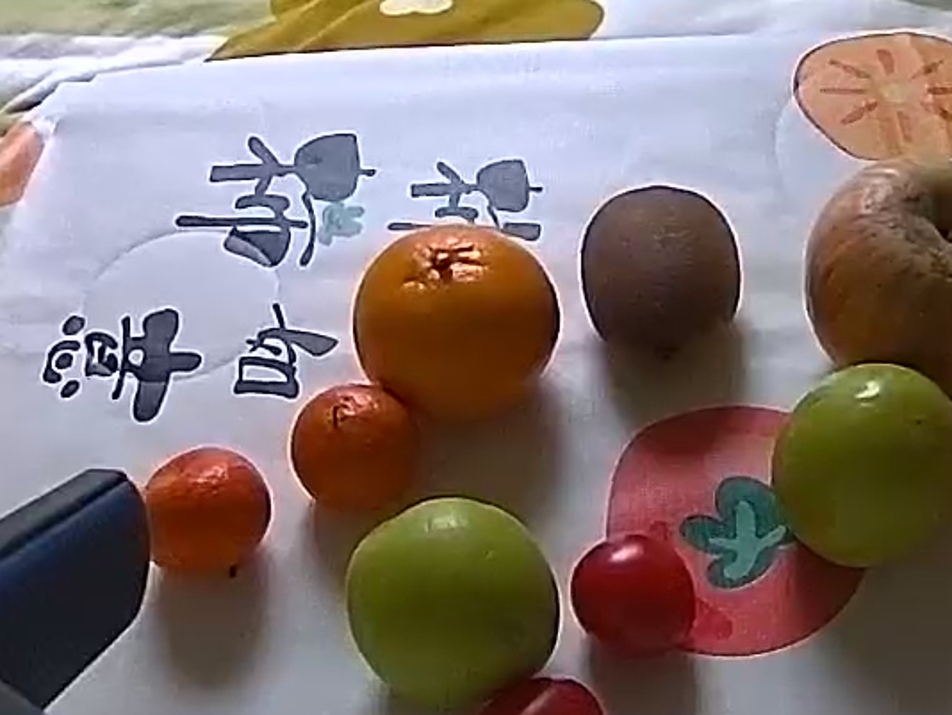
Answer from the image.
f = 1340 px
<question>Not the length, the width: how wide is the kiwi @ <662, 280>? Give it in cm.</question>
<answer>4.8 cm</answer>
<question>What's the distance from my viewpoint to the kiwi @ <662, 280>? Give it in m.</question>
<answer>0.392 m</answer>
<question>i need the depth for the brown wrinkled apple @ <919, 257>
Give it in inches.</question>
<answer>13.9 in</answer>
